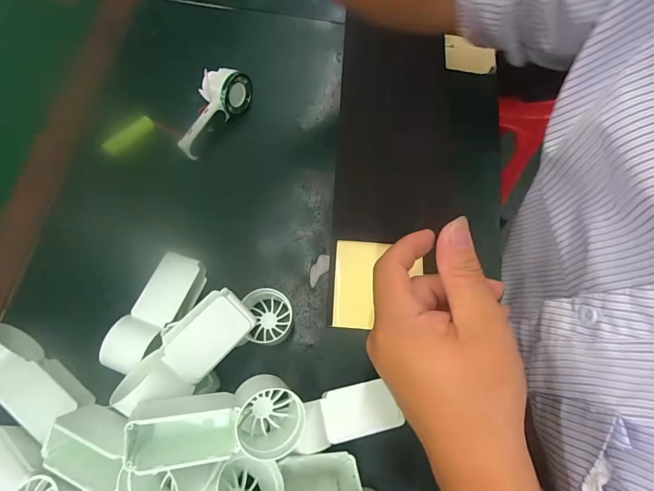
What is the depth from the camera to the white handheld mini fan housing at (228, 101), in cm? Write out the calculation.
Edge pixels: (229, 68), (195, 160)
Actual span across the view ≈ 9.2 cm
Span in pixels = sqrt((229 - 195)^2 + (160 - 68)^2) = 98 px
Focal length ≈ 370 px
Depth = focal length * actual span / span in pixels = 370 * 9.2 / 98 = 34.7 cm
